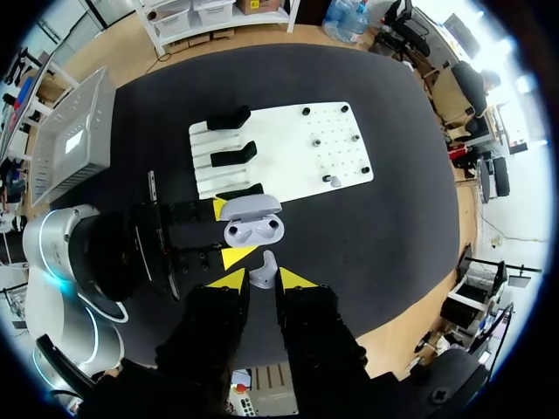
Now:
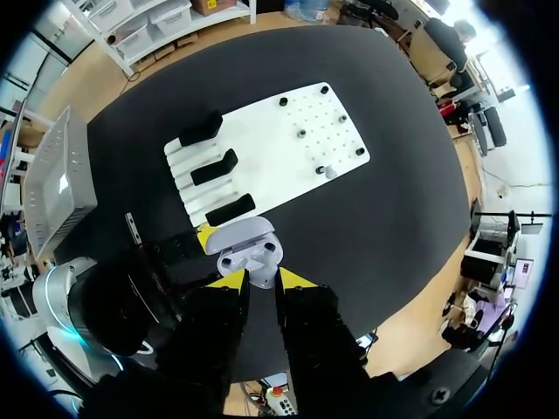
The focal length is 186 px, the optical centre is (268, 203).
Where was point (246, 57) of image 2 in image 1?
[281, 64]
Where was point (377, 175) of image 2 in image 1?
[377, 195]
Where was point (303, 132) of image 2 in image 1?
[318, 142]
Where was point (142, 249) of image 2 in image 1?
[157, 205]
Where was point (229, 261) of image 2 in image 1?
[235, 230]
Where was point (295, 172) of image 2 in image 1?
[304, 175]
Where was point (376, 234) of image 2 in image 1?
[366, 248]
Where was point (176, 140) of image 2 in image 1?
[203, 123]
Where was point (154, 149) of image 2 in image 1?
[179, 127]
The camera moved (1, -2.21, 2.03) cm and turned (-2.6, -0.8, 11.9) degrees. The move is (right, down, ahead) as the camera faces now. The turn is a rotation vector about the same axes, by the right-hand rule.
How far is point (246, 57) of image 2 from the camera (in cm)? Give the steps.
In image 1: (281, 64)
Lens distortion: too large to triangulate
Depth ≈ 26.1 cm
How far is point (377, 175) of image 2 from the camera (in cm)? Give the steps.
In image 1: (377, 195)
Lens distortion: too large to triangulate
Depth ≈ 27.2 cm
